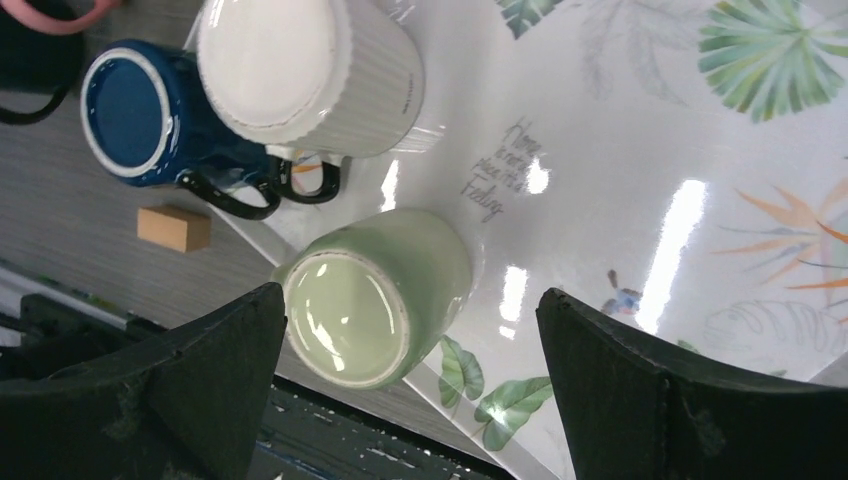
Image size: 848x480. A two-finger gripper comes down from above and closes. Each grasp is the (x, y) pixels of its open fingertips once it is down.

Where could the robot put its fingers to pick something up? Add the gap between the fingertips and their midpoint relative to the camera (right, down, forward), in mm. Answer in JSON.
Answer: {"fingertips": [[179, 253], [184, 196]], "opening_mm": 48, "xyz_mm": [-193, -16, 350]}

